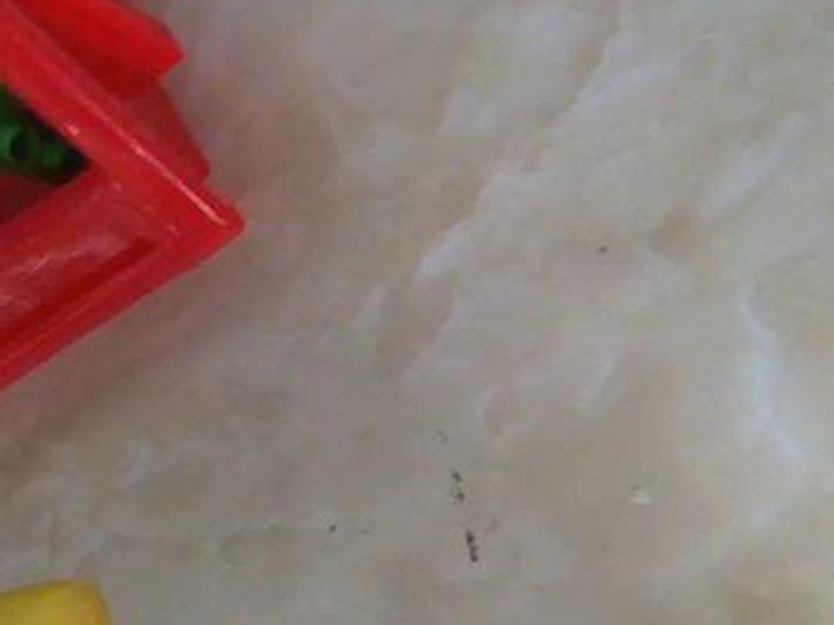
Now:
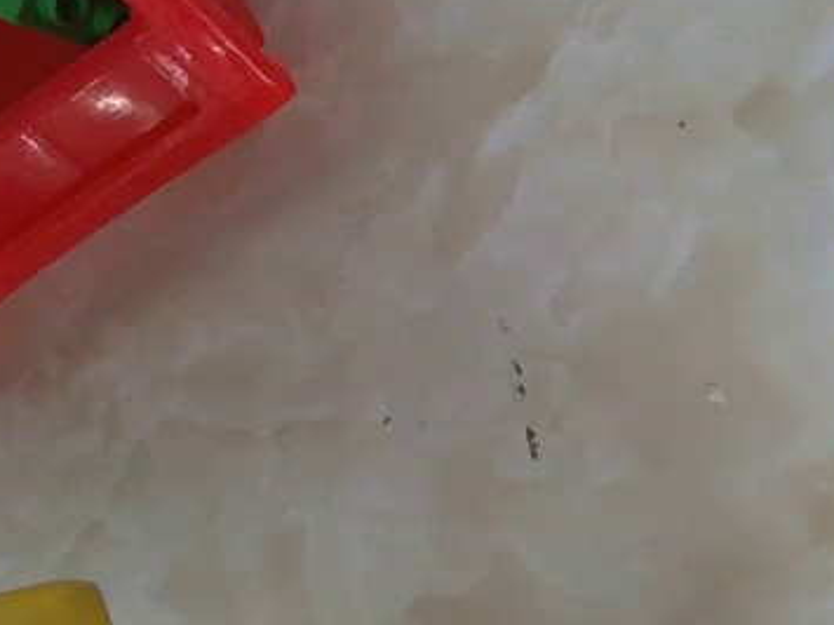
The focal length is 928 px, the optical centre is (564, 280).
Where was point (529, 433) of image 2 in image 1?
[469, 537]
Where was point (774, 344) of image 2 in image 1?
[691, 448]
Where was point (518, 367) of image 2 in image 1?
[457, 475]
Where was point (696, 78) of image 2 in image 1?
[614, 208]
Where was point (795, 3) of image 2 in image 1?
[700, 141]
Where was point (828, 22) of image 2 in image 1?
[729, 158]
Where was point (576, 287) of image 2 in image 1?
[509, 400]
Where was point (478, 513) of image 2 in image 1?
[421, 615]
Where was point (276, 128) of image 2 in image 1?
[221, 252]
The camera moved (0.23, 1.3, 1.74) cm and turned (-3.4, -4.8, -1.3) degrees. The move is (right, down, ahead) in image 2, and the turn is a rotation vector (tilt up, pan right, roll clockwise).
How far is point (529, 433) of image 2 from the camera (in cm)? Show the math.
In image 1: (469, 537)
Lens distortion: small
Without the rotation = (469, 537) rotated by (3.4, 4.8, 1.3) degrees = (543, 476)
Shift in y = 476 − 433 = 43 px
Pixels from centre = 476 − 280 = 196 px
Depth = (focal length × move down − pixels from centre × move ahead) ÷ shift = (928 × 1.3 − 196 × 1.74) ÷ 43 = (1206.4 − 341.04) ÷ 43 = 865.36 ÷ 43 = 20.1 cm
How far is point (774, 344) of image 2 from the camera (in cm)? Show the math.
In image 1: (691, 448)
Lens distortion: small
Without the rotation = (691, 448) rotated by (3.4, 4.8, 1.3) degrees = (767, 397)
Shift in y = 397 − 344 = 53 px
Pixels from centre = 397 − 280 = 117 px
Depth = (focal length × move down − pixels from centre × move ahead) ÷ shift = (928 × 1.3 − 117 × 1.74) ÷ 53 = (1206.4 − 203.58) ÷ 53 = 1002.82 ÷ 53 = 18.9 cm
